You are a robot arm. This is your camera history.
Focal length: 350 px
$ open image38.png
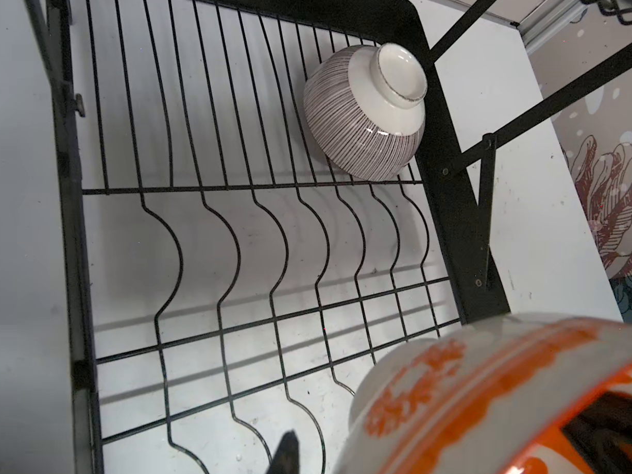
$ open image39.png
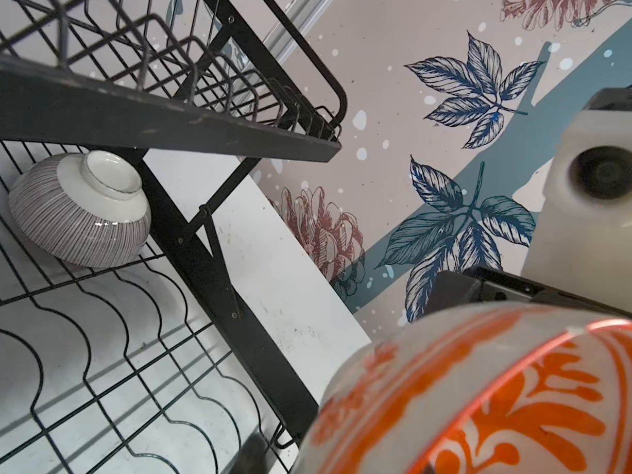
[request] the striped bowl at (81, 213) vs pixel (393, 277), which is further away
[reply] Pixel (393, 277).
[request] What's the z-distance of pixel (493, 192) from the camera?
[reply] 62.3 centimeters.
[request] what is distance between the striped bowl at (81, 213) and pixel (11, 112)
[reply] 25.0 centimeters.
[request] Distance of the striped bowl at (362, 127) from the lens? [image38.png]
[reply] 26.7 centimeters.
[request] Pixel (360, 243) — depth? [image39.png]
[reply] 74.0 centimeters.
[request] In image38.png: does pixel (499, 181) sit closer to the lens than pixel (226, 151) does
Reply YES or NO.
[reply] NO.
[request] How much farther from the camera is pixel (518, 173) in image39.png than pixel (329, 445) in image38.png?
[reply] 36.4 centimeters.
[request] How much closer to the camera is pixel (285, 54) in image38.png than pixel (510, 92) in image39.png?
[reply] 27.1 centimeters.
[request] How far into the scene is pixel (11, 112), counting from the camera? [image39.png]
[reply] 8.0 centimeters.
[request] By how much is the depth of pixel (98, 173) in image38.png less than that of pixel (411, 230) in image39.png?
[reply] 46.1 centimeters.
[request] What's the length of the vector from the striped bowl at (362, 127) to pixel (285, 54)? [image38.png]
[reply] 11.1 centimeters.
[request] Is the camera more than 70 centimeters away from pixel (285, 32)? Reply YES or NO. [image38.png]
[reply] NO.
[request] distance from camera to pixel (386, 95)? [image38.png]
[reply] 26.3 centimeters.
